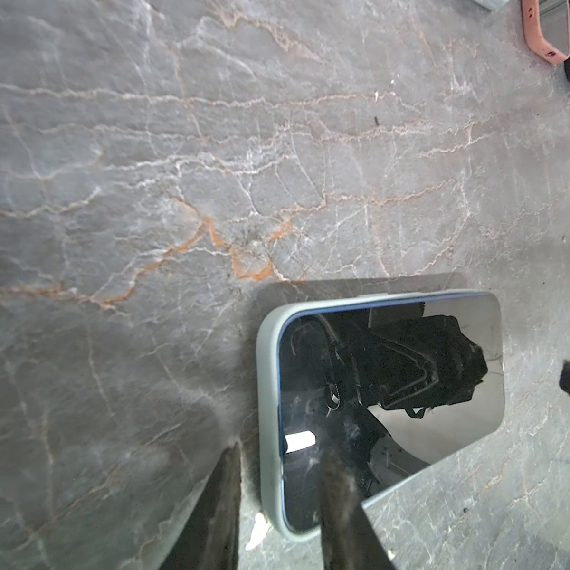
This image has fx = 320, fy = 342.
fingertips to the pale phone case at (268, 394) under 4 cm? yep
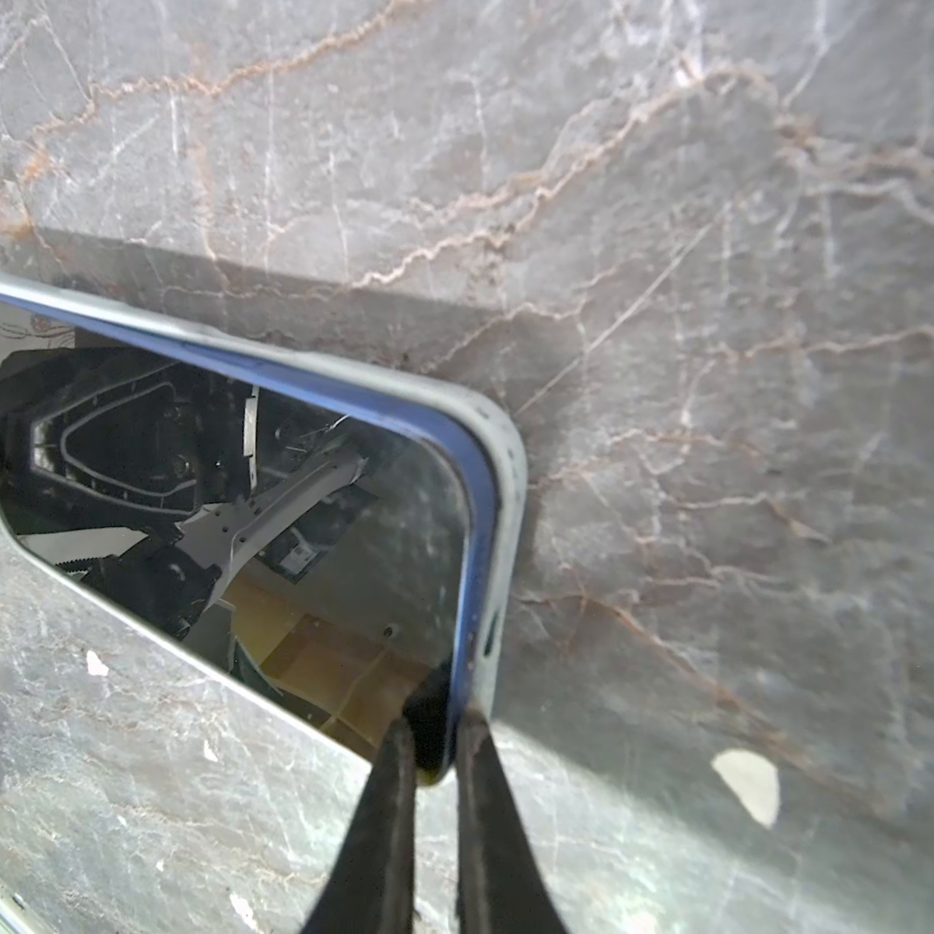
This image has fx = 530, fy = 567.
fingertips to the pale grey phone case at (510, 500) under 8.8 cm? yep
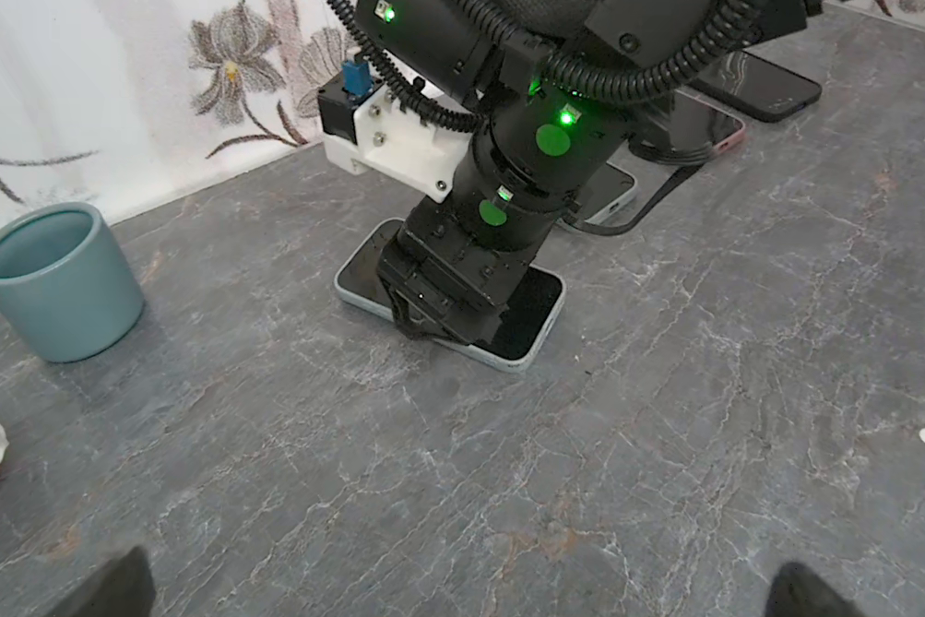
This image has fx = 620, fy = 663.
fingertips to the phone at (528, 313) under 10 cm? nope
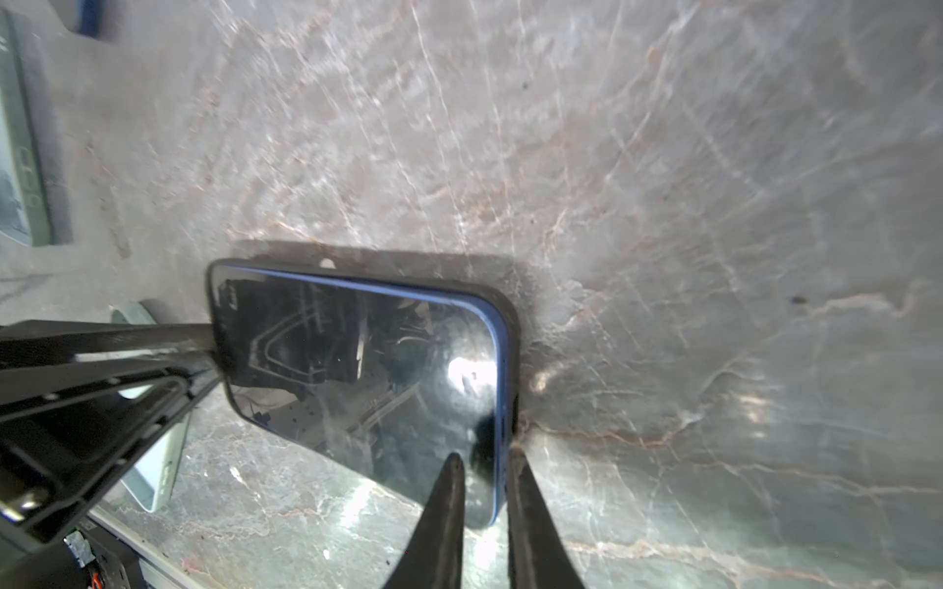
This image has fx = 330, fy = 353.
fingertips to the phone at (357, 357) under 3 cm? nope
